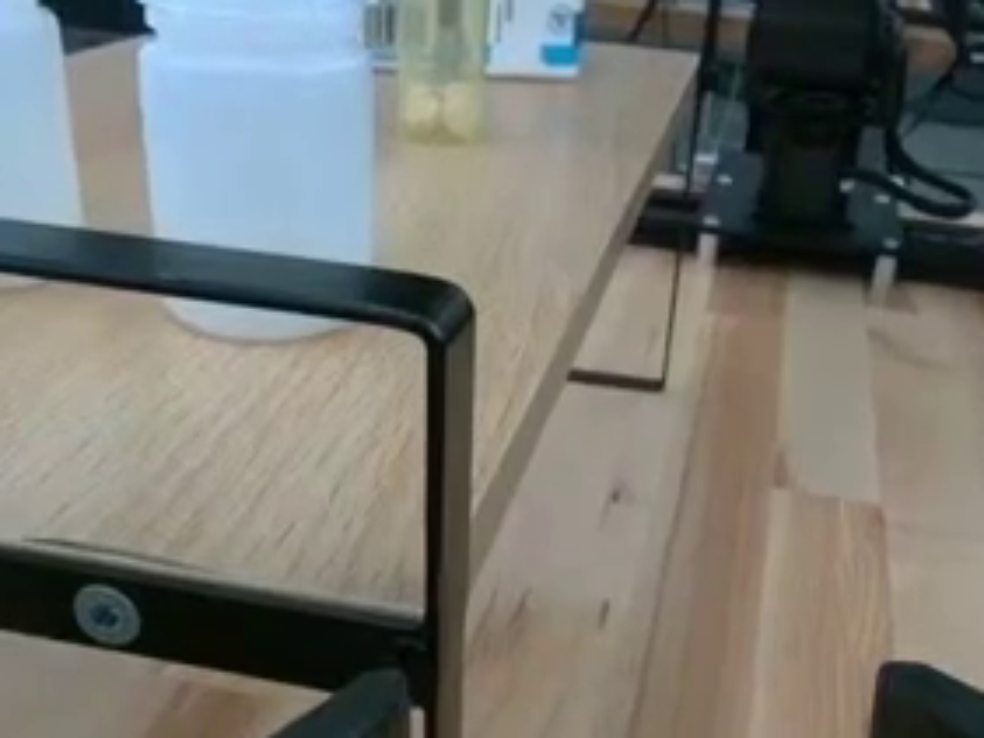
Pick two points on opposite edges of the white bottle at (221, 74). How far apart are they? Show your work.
True size: about 3.1 cm
Edge pixels: (142, 78), (370, 67)
Apparent size = sqrt((370 - 142)^2 + (78 - 67)^2) = 228 px
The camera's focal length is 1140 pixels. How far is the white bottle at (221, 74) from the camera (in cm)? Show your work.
Distance = focal length * true size / apparent size = 1140 * 3.1 / 228 = 15.5 cm
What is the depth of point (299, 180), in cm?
15.9
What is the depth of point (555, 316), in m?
0.190
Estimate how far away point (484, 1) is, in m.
0.287
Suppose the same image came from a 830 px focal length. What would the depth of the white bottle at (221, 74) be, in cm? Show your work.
Distance = focal length * true size / apparent size = 830 * 3.1 / 228 = 11.3 cm
